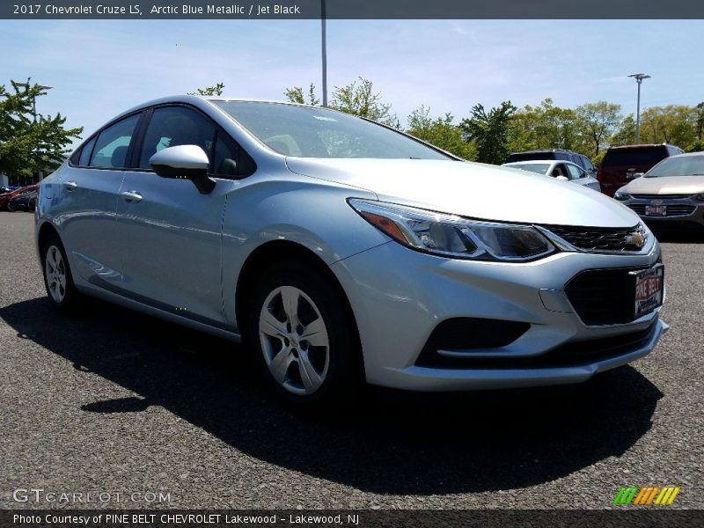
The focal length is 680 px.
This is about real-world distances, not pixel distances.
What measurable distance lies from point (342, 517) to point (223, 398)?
1.31 meters

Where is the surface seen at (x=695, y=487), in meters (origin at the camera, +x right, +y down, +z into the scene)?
(1.21, 0.79, 2.38)

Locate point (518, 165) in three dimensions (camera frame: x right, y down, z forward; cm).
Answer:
(317, -188, 1287)

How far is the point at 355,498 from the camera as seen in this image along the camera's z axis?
234 cm

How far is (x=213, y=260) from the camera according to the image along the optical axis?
338 centimetres

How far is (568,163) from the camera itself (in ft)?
44.7

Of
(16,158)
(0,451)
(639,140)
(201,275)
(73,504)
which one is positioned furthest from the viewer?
(639,140)

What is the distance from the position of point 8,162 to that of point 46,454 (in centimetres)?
4476

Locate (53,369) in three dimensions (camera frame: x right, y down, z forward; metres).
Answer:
(-1.70, 0.60, 3.84)

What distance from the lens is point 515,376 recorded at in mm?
2568

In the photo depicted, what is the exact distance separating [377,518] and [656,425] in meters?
1.45

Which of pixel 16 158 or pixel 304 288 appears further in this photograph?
pixel 16 158

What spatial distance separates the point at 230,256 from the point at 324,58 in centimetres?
2299

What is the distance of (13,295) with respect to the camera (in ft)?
20.3

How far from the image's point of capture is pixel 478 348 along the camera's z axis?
2594 millimetres

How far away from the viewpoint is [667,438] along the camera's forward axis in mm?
2799

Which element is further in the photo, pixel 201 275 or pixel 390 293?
pixel 201 275

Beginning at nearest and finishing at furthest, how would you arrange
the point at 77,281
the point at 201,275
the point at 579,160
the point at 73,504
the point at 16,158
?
the point at 73,504
the point at 201,275
the point at 77,281
the point at 579,160
the point at 16,158

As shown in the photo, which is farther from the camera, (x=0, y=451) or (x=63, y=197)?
(x=63, y=197)

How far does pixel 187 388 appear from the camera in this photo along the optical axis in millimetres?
3510

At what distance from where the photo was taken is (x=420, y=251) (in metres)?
2.57

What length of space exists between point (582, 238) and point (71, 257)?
12.0ft

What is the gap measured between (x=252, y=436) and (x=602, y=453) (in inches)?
56.1
